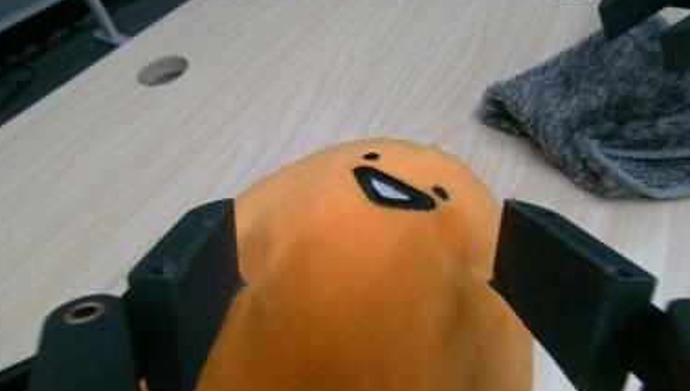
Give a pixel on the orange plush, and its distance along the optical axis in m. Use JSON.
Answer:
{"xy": [356, 281], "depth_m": 0.084}

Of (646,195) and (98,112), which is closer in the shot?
(646,195)

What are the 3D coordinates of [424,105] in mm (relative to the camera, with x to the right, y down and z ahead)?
(60, -68, 302)

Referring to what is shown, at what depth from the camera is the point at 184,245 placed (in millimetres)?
72

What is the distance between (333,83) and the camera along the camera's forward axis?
33.1cm

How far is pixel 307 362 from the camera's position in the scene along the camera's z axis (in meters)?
0.081

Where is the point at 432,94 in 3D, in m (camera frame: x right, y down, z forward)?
(0.067, -0.078, 0.309)

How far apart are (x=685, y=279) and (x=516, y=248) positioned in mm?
175

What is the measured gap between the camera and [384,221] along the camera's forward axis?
92 millimetres

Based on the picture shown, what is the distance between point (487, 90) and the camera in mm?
274

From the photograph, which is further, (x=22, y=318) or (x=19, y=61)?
(x=19, y=61)

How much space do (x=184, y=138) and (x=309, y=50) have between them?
0.142 m

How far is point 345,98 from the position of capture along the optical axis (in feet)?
1.039

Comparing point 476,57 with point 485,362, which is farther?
point 476,57

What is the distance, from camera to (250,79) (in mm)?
348

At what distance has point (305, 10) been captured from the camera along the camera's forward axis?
1.366 ft

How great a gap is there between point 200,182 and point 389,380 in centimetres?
22.9

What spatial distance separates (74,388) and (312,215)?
5.7cm
